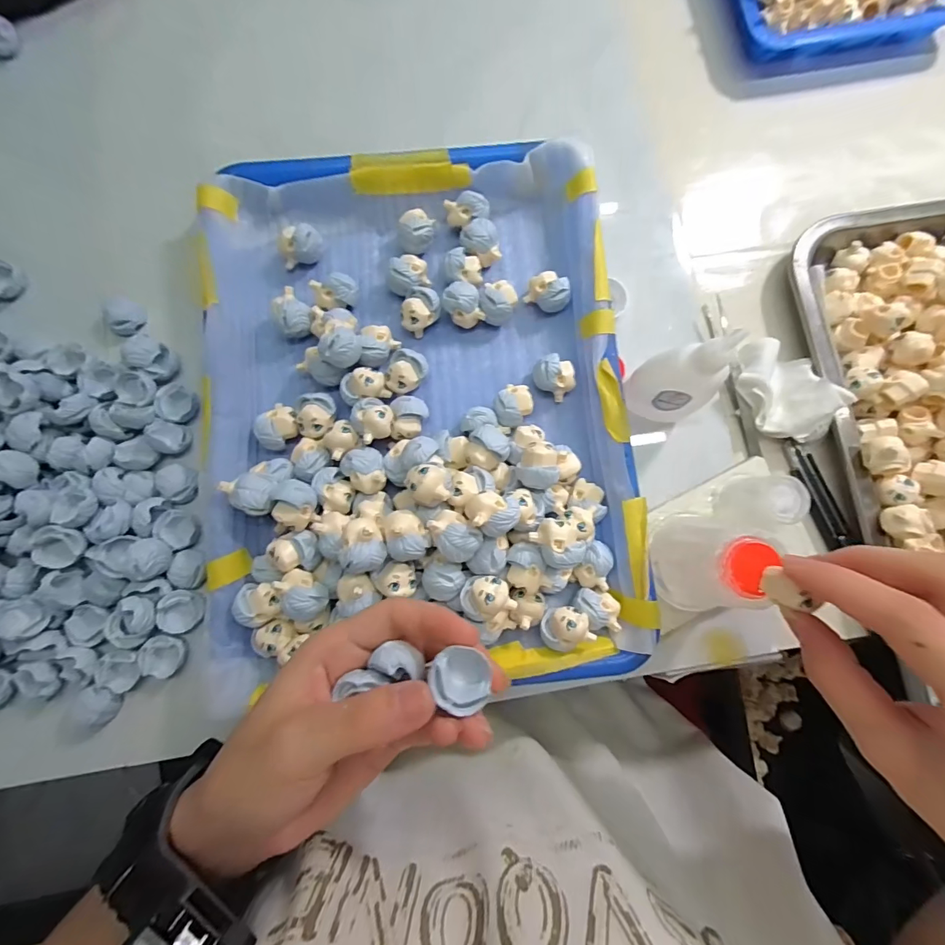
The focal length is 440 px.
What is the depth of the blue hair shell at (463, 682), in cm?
17.1
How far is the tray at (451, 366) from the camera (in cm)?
27.0
